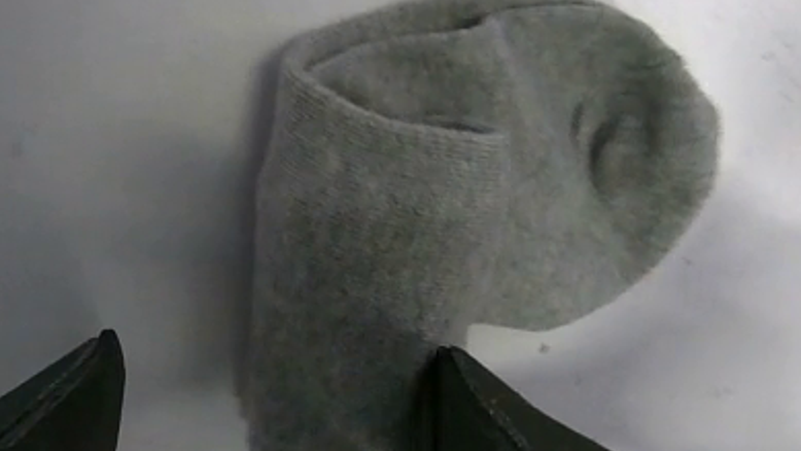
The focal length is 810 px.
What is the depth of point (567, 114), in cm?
18.6
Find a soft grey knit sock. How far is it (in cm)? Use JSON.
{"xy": [489, 157], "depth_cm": 14.3}
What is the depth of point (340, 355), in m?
0.149
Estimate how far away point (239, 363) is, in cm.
17.7
